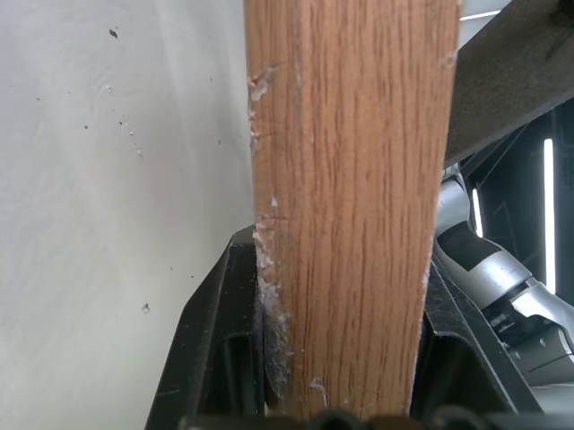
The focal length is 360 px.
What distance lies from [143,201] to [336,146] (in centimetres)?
12.1

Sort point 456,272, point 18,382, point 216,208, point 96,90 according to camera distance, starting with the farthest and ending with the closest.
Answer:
point 456,272 → point 216,208 → point 96,90 → point 18,382

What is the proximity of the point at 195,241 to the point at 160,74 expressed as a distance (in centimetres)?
8.6

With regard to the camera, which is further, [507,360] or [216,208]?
[216,208]

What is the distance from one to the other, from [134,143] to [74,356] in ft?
0.28

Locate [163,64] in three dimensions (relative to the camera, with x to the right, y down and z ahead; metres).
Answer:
(-0.060, -0.075, 0.172)

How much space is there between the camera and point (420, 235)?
0.06 meters

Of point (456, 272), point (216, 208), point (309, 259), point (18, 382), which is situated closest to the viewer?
point (309, 259)

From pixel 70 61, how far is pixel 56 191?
46 mm

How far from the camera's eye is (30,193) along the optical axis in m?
0.11

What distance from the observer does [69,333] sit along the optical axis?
0.375 feet

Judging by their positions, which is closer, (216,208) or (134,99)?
(134,99)

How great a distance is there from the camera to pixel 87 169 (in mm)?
127

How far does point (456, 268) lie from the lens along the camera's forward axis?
1.031 feet

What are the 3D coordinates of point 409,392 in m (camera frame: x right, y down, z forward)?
(0.022, 0.031, 0.062)

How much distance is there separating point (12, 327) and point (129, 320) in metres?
0.05

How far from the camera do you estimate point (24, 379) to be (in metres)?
0.10

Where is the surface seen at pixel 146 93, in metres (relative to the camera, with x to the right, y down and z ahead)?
(-0.064, -0.056, 0.160)

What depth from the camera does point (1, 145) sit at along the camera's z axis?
98 mm

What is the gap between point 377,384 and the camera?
62mm

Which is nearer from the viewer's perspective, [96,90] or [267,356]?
[267,356]

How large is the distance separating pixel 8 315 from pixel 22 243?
0.81 inches

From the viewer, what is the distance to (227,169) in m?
0.23
